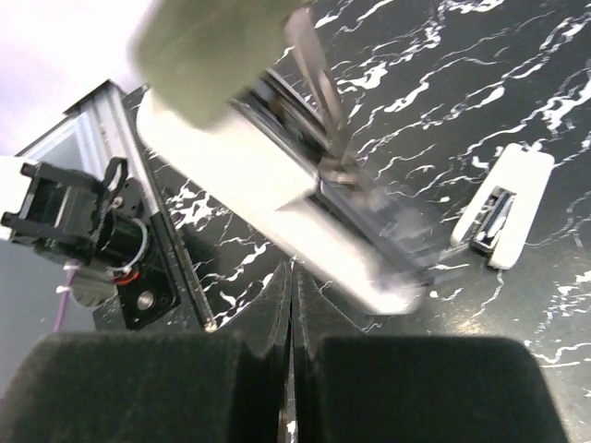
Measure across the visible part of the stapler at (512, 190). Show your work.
Actual size ≈ 9.4 cm
Edges: (482, 251), (532, 151)
Size in the image = sqrt((532 - 482)^2 + (251 - 151)^2) = 112 px
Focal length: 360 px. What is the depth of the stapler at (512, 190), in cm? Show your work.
Distance from the camera = focal length * actual size / size in the image = 360 * 9.4 / 112 = 30.2 cm
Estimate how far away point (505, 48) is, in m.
0.374
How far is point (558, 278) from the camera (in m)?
0.286
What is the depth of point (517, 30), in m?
0.377
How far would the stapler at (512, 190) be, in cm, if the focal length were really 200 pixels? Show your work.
Distance from the camera = focal length * actual size / size in the image = 200 * 9.4 / 112 = 16.8 cm
